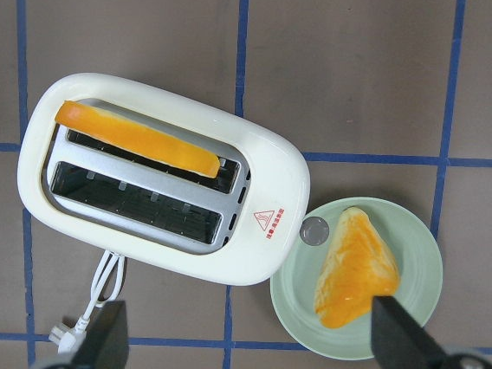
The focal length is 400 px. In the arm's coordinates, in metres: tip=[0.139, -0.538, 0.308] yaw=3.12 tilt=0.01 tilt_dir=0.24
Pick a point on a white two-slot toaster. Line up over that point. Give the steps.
White two-slot toaster: at (227, 228)
Going straight down, the gripper lands at: (234, 219)
Gap right in the image ≈ -0.006 m
Gap up in the image ≈ -0.007 m
Image right, in the arm's axes = (cos(yaw), sin(yaw)) = (cos(3.12), sin(3.12)) = (-1.000, 0.022)
Image up, in the arm's axes = (-sin(yaw), cos(yaw)) = (-0.022, -1.000)
Move = gap right · image right + gap up · image up = -0.006 · (-1.000, 0.022) + (-0.007) · (-0.022, -1.000) = (0.006, 0.007) m
Target = tip + move = (0.139, -0.538) + (0.006, 0.007) = (0.145, -0.531) m
Length of the move = √(0.006² + 0.007²) = 0.009 m
Lined up to begin with (within 0.02 m)? 0.009 < 0.02, so yes
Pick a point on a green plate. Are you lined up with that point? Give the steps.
Green plate: at (414, 247)
Going straight down, the gripper lands at: (234, 219)
Gap right in the image ≈ 0.217 m
Gap up in the image ≈ -0.077 m
Image right, in the arm's axes = (cos(yaw), sin(yaw)) = (cos(3.12), sin(3.12)) = (-1.000, 0.022)
Image up, in the arm's axes = (-sin(yaw), cos(yaw)) = (-0.022, -1.000)
Move = gap right · image right + gap up · image up = 0.217 · (-1.000, 0.022) + (-0.077) · (-0.022, -1.000) = (-0.215, 0.082) m
Target = tip + move = (0.139, -0.538) + (-0.215, 0.082) = (-0.076, -0.456) m
Length of the move = √((-0.215)² + 0.082²) = 0.230 m
Lined up (within 0.02 m)? 0.230 ≥ 0.02, so no
